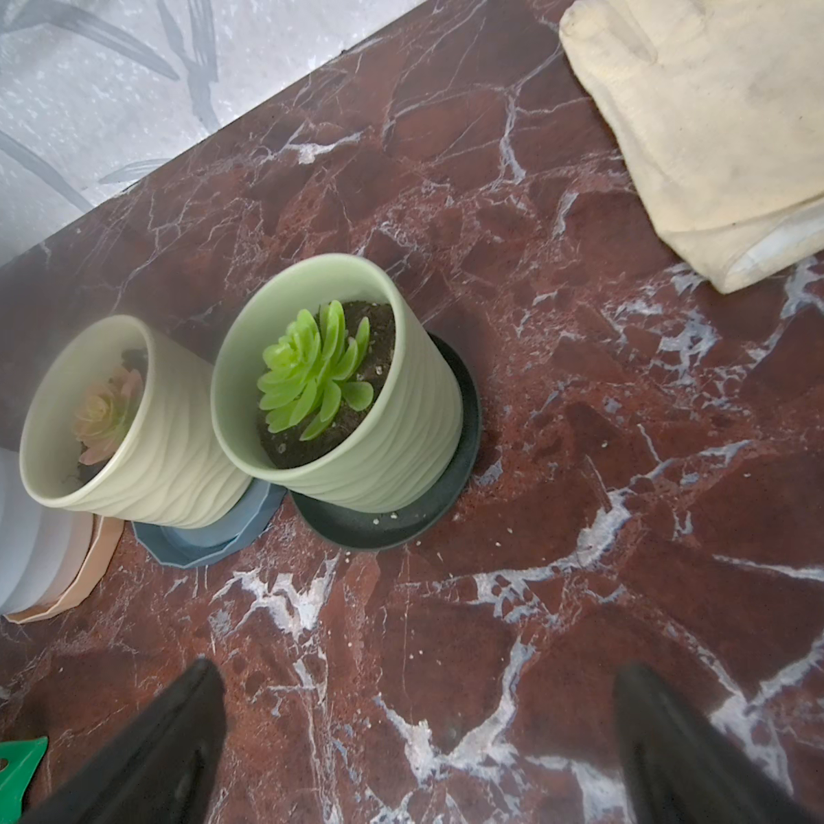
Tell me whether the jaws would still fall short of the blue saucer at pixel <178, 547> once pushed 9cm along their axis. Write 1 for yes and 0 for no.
1
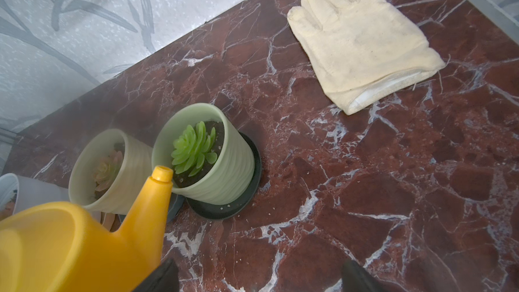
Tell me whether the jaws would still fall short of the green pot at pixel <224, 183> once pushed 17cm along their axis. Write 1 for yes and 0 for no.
0
